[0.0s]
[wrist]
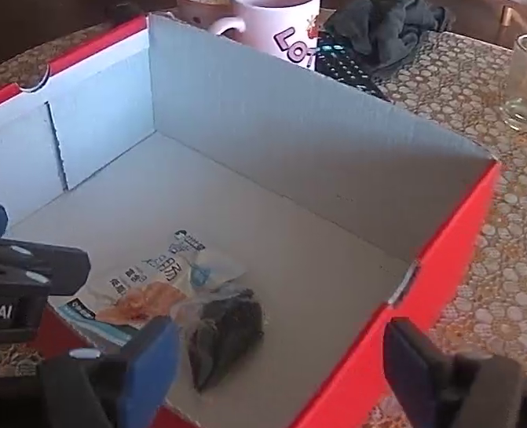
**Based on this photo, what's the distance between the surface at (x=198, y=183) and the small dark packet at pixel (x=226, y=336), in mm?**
Approx. 153mm.

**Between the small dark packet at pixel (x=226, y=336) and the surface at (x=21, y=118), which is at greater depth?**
The surface at (x=21, y=118).

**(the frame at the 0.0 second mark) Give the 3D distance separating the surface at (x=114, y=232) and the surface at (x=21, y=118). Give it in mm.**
Approx. 101mm.

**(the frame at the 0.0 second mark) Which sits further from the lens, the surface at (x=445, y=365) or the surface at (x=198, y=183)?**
The surface at (x=198, y=183).

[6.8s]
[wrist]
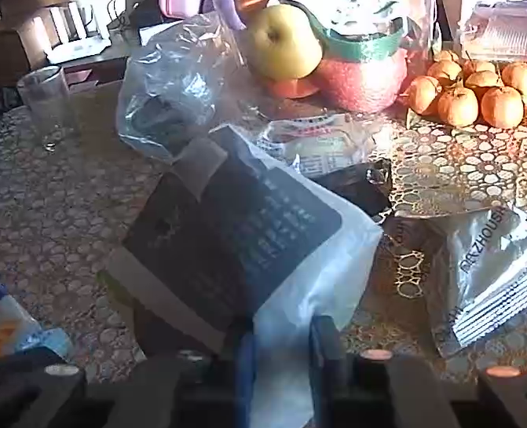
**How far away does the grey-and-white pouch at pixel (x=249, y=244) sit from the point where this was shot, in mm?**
Approx. 148mm.

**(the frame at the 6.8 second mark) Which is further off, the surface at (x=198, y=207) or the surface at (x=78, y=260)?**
The surface at (x=78, y=260).

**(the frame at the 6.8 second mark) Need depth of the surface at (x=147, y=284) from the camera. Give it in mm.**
Approx. 184mm.

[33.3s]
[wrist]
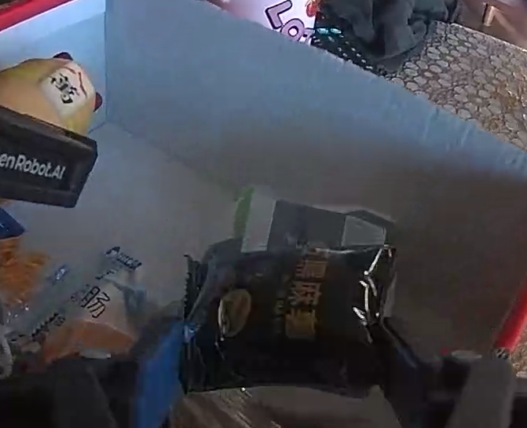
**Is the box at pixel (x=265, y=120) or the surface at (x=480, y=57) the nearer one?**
The box at pixel (x=265, y=120).

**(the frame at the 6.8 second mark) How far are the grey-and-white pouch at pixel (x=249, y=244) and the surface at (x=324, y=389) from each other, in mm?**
Approx. 56mm.

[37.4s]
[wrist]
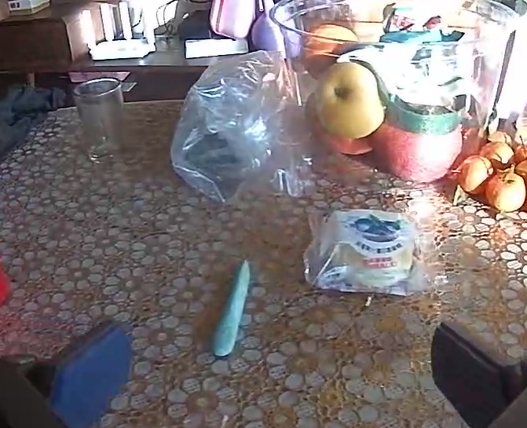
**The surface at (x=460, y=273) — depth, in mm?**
Approx. 413mm.

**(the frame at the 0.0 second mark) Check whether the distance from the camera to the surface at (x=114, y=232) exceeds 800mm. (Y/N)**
N.

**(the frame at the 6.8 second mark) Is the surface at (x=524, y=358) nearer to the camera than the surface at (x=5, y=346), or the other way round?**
The surface at (x=5, y=346).

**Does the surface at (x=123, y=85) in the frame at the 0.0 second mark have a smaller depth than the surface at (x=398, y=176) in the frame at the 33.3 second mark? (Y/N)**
N.

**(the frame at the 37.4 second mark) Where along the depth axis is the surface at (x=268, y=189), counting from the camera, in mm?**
Approx. 522mm.

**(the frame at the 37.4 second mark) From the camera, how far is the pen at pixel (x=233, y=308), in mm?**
Approx. 391mm.

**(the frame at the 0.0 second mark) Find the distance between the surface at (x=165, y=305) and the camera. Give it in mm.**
Approx. 339mm.

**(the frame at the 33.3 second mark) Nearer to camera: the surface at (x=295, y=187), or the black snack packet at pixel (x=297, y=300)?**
The black snack packet at pixel (x=297, y=300).

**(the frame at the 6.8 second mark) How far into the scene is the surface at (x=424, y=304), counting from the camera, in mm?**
Approx. 323mm.

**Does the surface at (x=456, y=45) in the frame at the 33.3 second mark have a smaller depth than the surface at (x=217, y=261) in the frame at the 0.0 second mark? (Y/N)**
N.

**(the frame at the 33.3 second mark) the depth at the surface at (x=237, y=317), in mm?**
Approx. 139mm.

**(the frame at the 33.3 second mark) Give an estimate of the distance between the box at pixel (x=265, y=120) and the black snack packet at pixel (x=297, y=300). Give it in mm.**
Approx. 169mm.

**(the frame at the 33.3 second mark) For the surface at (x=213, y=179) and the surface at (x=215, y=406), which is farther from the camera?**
The surface at (x=213, y=179).

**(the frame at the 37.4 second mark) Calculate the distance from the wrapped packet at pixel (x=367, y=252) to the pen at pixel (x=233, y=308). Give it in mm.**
Approx. 97mm.

